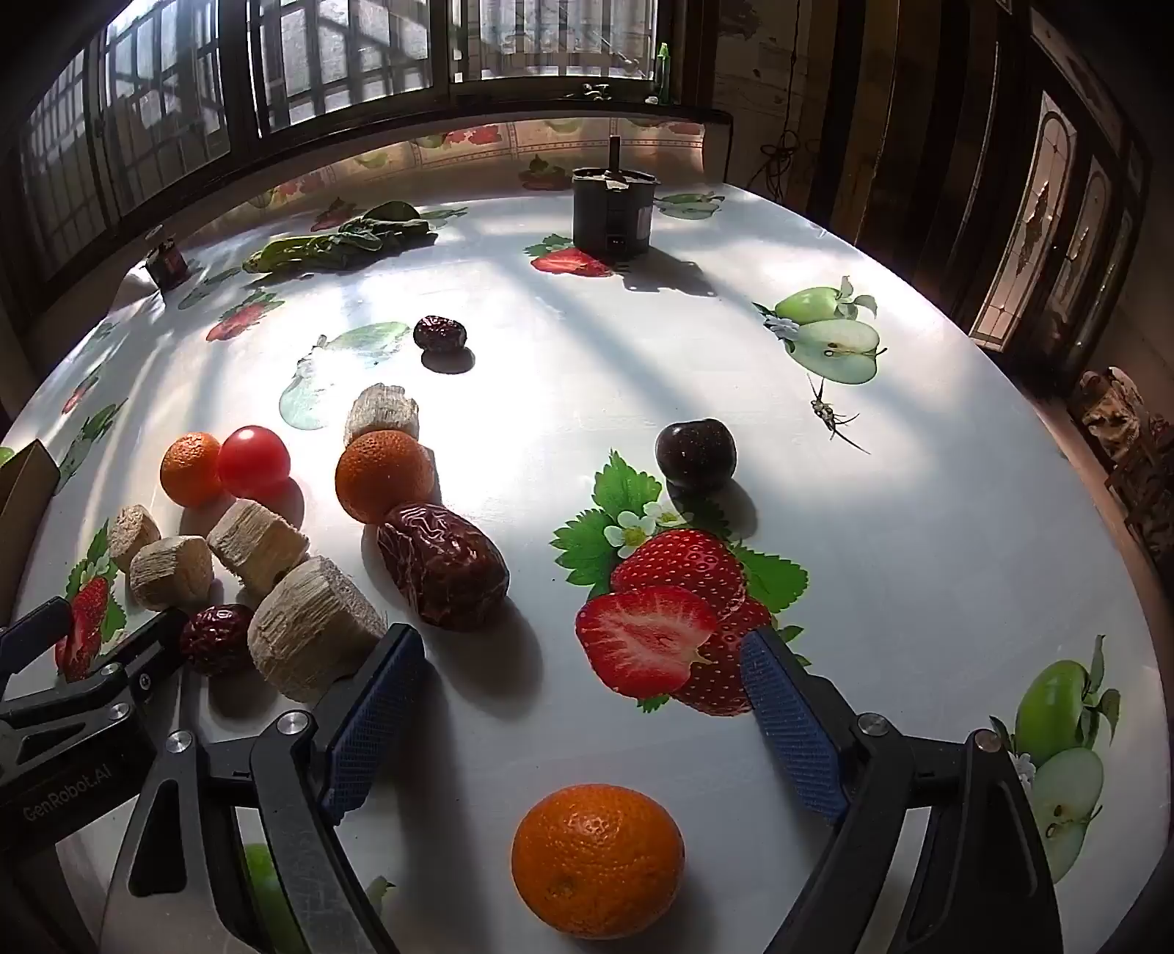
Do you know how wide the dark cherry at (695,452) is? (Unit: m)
Around 0.026 metres across.

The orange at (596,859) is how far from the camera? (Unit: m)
It's roughly 0.063 metres from the lens.

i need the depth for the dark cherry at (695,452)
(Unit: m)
0.138 metres.

